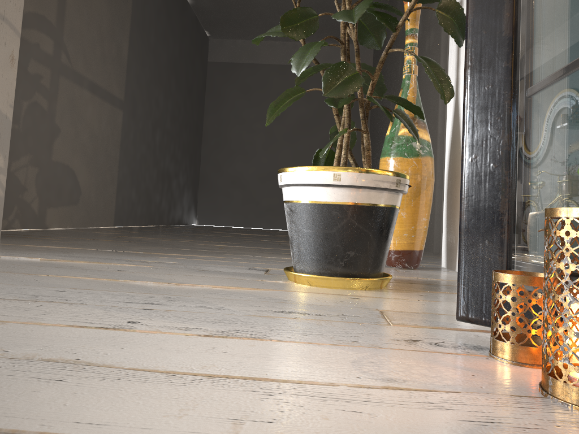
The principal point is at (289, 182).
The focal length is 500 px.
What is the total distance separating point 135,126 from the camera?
16.5ft

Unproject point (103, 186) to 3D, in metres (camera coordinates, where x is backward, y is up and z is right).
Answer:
(-4.34, -0.03, -1.61)

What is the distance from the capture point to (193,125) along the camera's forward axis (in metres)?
7.32

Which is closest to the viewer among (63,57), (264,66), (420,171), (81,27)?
(420,171)

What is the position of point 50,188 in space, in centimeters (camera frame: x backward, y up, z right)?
(-347, -4, -166)

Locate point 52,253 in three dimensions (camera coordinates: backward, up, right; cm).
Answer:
(-170, -24, -80)

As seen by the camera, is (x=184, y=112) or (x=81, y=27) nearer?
(x=81, y=27)

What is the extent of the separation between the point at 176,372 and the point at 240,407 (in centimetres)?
11

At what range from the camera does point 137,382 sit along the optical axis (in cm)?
47

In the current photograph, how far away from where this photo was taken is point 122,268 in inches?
55.0

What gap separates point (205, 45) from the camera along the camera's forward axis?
7.82m

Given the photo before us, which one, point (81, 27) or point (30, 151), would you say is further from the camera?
point (81, 27)

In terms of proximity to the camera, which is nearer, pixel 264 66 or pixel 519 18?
pixel 519 18

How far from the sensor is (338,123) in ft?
4.76

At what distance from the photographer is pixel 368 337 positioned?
71cm

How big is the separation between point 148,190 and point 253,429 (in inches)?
211

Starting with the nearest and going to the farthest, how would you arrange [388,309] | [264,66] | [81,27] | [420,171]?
[388,309], [420,171], [81,27], [264,66]

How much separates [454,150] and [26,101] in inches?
102

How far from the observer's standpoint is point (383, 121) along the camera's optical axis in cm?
625

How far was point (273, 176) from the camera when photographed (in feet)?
25.7

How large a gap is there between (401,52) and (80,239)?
3733 mm

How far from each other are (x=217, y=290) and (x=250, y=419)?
2.33ft

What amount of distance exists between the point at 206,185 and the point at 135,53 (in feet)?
10.6
